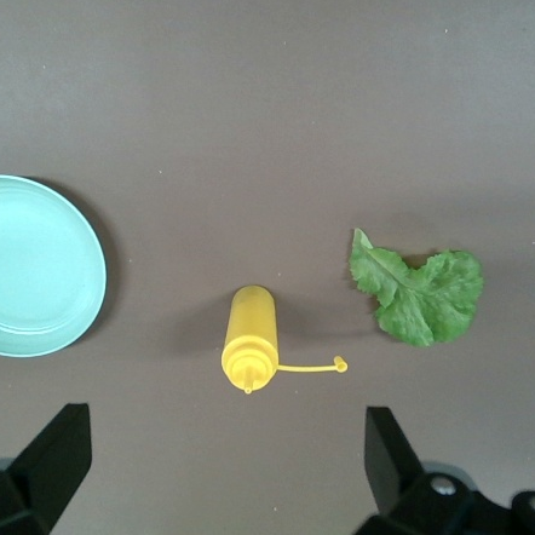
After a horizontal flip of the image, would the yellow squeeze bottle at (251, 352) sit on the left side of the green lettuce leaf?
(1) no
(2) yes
(1)
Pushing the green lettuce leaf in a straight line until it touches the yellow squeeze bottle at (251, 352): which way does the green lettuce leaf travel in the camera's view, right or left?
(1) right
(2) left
(2)
